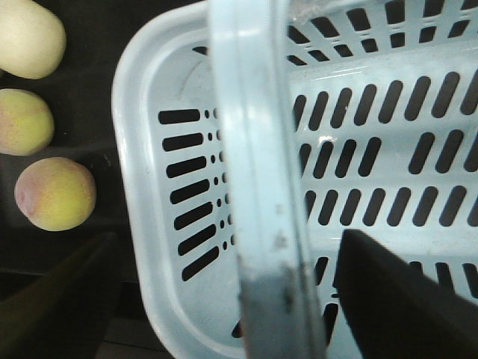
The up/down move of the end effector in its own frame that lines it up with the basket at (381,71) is 3 centimeters up.
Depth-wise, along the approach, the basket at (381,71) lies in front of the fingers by 18 centimeters.
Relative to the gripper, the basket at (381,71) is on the right.
